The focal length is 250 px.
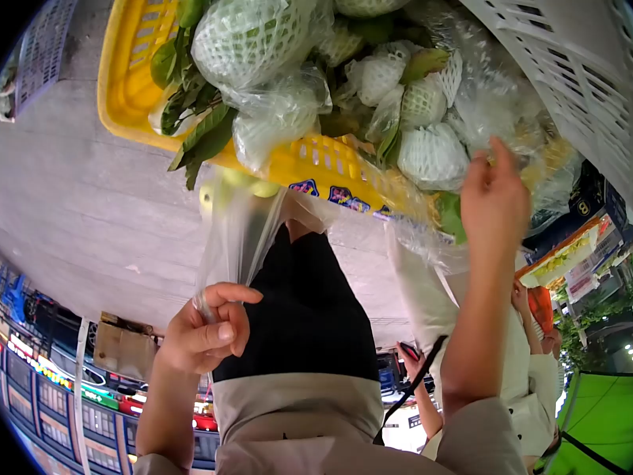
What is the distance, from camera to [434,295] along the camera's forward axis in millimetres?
669

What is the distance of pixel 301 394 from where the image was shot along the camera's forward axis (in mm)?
342

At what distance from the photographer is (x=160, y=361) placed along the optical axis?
0.741ft

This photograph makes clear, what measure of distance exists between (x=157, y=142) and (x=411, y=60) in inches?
12.39

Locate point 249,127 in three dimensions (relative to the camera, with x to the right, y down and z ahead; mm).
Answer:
(-64, -101, 206)

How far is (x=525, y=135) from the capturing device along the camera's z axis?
0.708 ft

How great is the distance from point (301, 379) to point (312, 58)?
47.7 cm

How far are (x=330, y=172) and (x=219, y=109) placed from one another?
0.534 feet

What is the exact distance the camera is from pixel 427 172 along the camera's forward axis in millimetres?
308

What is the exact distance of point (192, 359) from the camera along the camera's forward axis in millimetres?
220

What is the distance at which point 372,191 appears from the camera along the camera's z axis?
1.077ft

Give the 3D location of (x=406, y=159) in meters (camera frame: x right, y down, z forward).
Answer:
(0.128, -0.113, 0.322)

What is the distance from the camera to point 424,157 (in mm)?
303

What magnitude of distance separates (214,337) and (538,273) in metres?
1.289

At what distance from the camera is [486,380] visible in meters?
0.242

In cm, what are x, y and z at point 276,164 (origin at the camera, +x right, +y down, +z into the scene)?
(-4.7, -8.5, 27.4)

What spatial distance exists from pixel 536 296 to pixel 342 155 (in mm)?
1124

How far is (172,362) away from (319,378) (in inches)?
9.46
